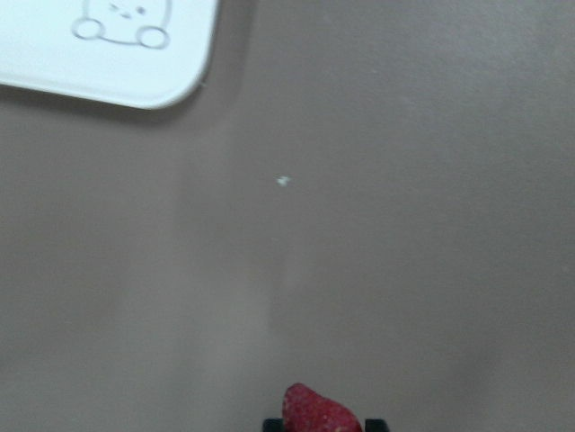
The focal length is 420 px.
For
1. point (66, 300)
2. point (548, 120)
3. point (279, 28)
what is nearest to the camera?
point (548, 120)

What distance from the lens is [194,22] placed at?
0.253 metres

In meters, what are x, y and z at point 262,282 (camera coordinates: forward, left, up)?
(0.241, 0.015, -0.039)

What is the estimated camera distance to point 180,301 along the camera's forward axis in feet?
0.825

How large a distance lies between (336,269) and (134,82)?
6.64 inches

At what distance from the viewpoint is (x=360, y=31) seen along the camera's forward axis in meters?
0.234

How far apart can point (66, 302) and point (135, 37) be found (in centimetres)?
17.5

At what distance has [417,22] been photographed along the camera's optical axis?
22.8 centimetres

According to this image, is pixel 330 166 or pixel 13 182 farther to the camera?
pixel 13 182

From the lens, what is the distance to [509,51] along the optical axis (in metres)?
0.217

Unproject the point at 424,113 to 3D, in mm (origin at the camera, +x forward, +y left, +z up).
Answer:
(225, -74, 55)

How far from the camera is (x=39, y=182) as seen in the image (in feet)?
0.905

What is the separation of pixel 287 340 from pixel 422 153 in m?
0.128

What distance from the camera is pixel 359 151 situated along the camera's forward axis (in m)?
0.232

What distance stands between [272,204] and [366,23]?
115 mm

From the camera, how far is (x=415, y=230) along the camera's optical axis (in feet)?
0.736

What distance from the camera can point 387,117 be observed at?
0.230 m

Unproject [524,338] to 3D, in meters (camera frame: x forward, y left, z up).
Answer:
(0.211, -0.120, -0.063)

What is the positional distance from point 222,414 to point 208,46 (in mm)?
219

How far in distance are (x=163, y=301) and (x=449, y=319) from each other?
6.51 inches

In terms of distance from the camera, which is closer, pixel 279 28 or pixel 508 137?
pixel 508 137

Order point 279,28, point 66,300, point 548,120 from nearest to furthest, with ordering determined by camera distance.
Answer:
1. point 548,120
2. point 279,28
3. point 66,300
